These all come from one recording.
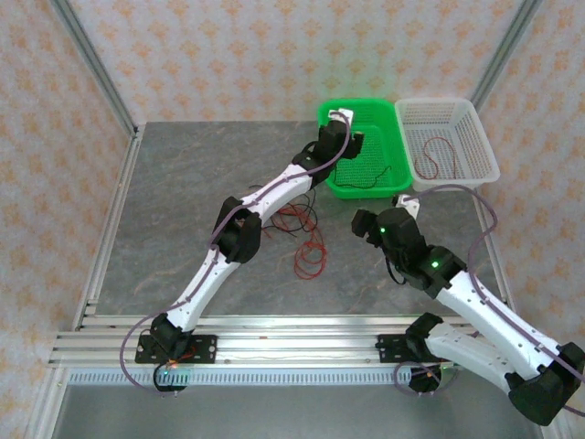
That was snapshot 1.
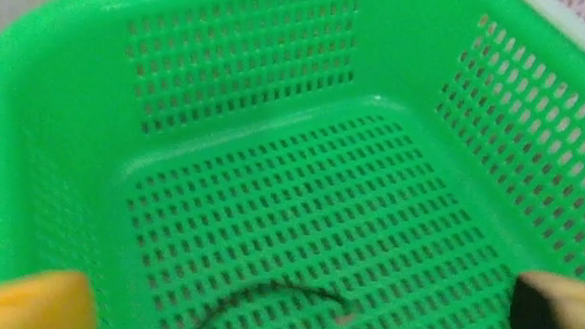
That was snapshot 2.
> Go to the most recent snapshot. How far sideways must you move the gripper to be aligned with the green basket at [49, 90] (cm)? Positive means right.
-10.8
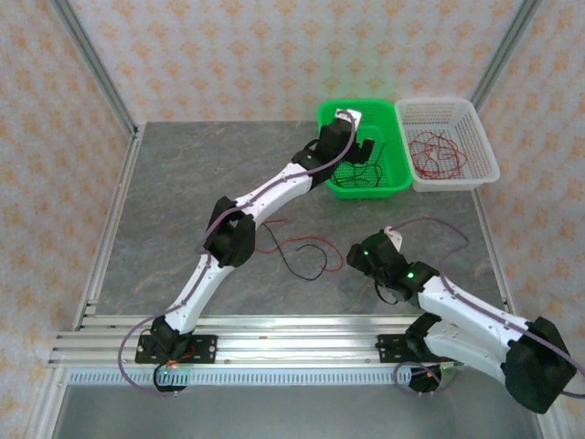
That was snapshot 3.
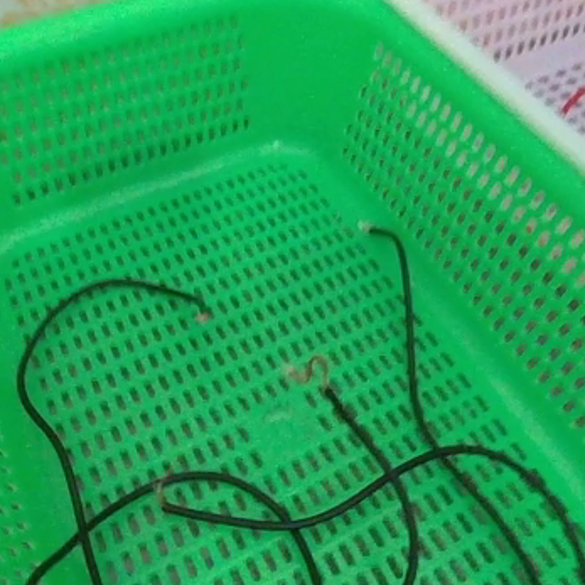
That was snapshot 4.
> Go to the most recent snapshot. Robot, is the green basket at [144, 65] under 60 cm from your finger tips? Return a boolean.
true
